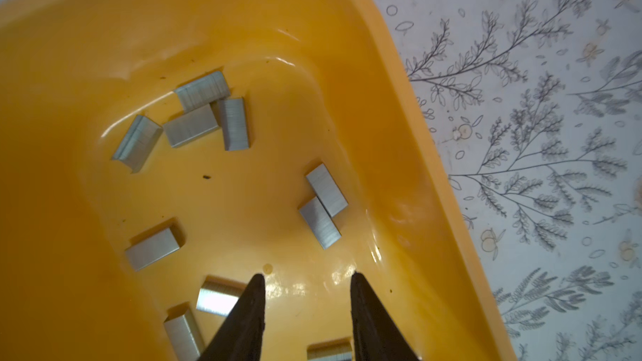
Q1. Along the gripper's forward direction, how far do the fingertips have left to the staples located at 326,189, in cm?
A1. 4.8 centimeters.

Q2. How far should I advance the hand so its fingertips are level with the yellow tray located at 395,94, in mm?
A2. 12 millimeters.

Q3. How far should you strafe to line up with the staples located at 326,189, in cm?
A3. 1.2 centimeters to the right.

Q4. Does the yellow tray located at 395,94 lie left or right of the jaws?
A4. Right.

